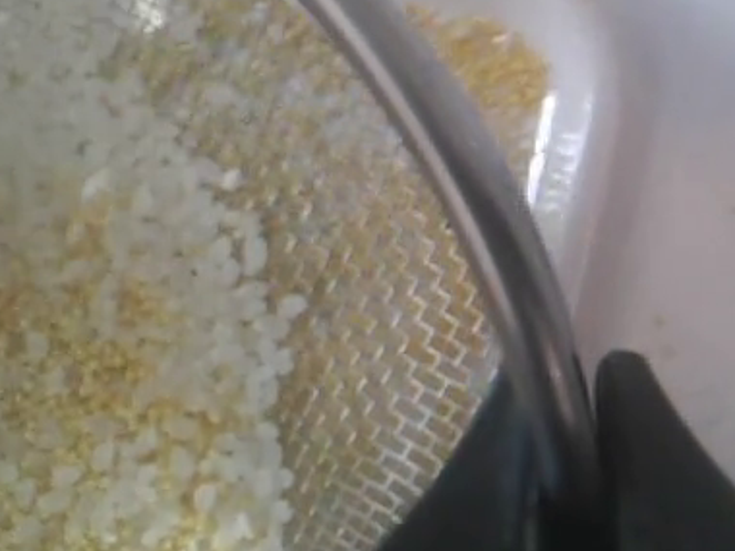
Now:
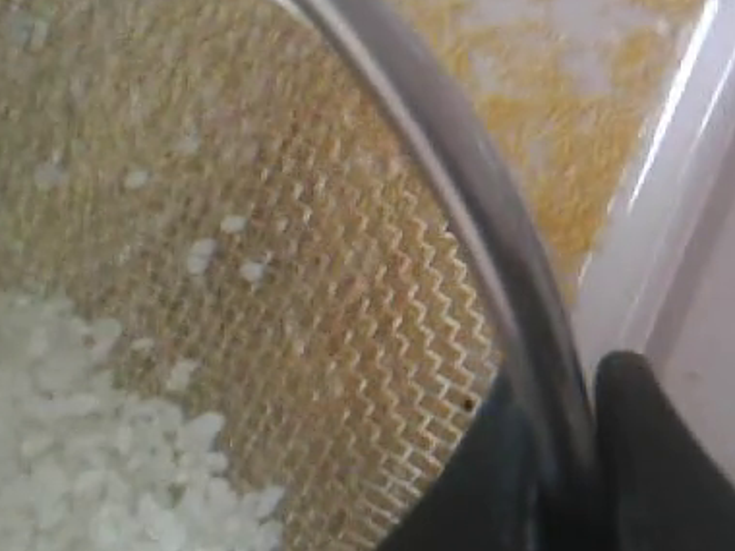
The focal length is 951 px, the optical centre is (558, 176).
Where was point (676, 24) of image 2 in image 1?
[526, 117]
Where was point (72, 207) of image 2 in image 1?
out of view
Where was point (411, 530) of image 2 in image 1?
on the gripper
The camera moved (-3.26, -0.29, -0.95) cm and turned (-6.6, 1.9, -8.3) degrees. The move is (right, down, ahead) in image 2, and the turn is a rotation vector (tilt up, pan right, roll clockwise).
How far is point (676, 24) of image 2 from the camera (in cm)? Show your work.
In image 1: (526, 117)
Lens distortion: small
Without the rotation = (526, 117) rotated by (6.6, -1.9, 8.3) degrees = (511, 0)
Parallax in x = 511 − 676 = -165 px
Pixels from centre = 511 − 558 = -47 px
Depth = (focal length × move right − pixels from centre × move ahead) / parallax = (951 × (-3.26) − (-47) × (-0.95)) / (-165) = (-3100.26 − 44.65) / (-165) = -3144.91 / (-165) = 19.1 cm
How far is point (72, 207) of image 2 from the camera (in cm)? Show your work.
In image 1: out of view, so can't triangulate
Depth by eye ≈ 15.5 cm
